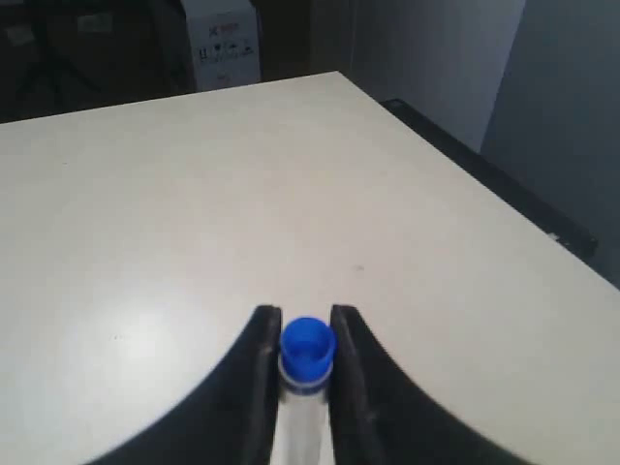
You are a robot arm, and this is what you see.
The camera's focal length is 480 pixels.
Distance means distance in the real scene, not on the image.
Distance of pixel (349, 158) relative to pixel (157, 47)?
136.5 cm
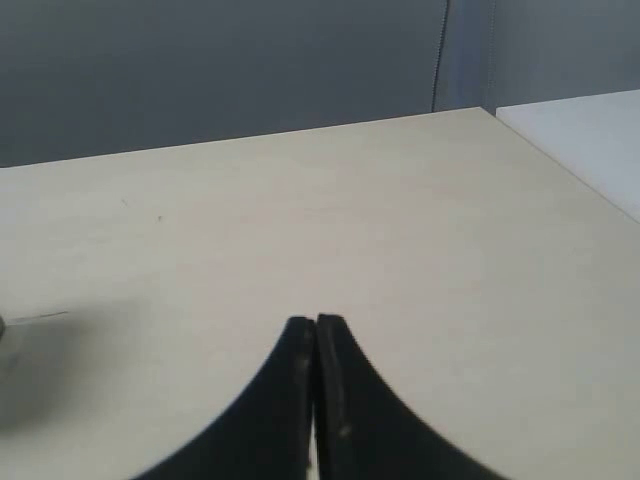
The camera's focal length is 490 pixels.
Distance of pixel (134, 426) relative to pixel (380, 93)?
70.3 cm
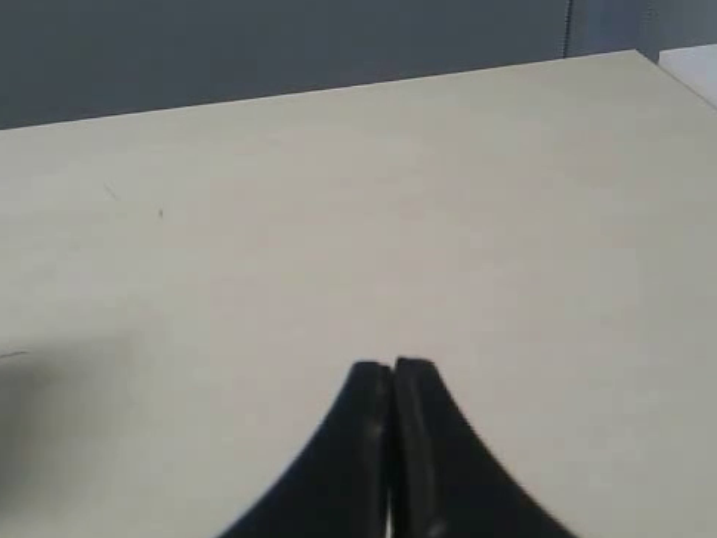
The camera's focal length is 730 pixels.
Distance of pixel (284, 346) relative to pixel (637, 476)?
18.4 cm
